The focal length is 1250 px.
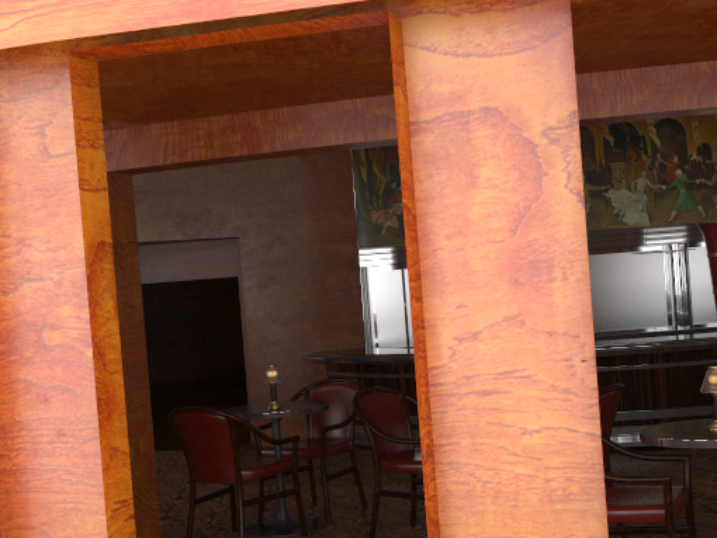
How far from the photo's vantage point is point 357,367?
13.7 metres

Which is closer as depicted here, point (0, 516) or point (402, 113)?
point (402, 113)

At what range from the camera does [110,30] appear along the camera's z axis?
310cm

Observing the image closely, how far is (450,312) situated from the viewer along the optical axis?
312 centimetres

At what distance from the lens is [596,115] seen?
5.47m

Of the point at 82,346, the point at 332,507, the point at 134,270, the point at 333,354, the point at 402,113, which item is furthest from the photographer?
the point at 333,354

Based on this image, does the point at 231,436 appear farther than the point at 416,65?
Yes

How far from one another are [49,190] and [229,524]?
178 inches

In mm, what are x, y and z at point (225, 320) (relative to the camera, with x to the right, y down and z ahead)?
(-2985, 1174, 28051)

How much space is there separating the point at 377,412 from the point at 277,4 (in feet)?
13.8

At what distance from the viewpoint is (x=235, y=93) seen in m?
5.31

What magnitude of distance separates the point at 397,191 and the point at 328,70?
9.89 m

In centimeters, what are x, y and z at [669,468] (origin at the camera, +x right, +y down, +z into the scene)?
(271, 173, 1074)

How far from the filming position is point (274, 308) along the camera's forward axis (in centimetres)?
1445

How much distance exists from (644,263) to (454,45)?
1239 centimetres

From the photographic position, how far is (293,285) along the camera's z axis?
14463 mm

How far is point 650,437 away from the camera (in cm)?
487

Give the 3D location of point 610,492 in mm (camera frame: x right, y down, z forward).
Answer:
(1070, 947, 5239)

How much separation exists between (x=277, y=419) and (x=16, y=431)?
3.91 metres

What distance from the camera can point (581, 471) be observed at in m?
3.05

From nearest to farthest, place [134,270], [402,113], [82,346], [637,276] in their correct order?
[402,113] → [82,346] → [134,270] → [637,276]

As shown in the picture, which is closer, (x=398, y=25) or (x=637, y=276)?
(x=398, y=25)

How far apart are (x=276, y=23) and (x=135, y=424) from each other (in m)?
3.49
